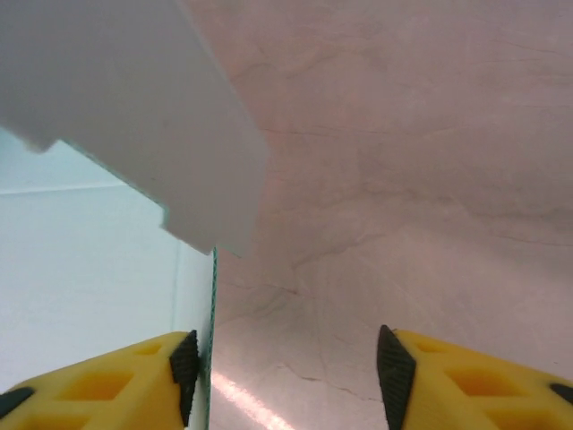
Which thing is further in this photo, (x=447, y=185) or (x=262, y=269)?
(x=262, y=269)

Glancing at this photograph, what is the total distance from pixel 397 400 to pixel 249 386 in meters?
0.181

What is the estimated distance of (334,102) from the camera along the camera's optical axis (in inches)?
9.94

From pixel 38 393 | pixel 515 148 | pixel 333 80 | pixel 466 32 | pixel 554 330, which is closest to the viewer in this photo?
pixel 38 393

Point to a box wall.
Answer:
(212, 313)

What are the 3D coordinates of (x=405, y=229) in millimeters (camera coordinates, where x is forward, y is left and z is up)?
(212, -74, -8)

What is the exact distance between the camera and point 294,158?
25.8 cm

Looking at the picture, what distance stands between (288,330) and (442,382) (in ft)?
0.575

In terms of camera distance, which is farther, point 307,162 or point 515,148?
point 307,162

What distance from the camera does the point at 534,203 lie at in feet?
0.606

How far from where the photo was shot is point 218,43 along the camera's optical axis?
0.320m

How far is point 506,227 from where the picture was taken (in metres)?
0.188

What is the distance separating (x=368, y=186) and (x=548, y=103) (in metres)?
0.107

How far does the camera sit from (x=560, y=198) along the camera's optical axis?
180 mm

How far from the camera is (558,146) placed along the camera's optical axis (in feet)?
0.607

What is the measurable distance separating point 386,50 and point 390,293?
0.540 ft

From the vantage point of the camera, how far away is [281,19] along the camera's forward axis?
0.958 ft

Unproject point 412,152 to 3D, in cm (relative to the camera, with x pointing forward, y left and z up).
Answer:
(21.9, -8.1, 4.0)
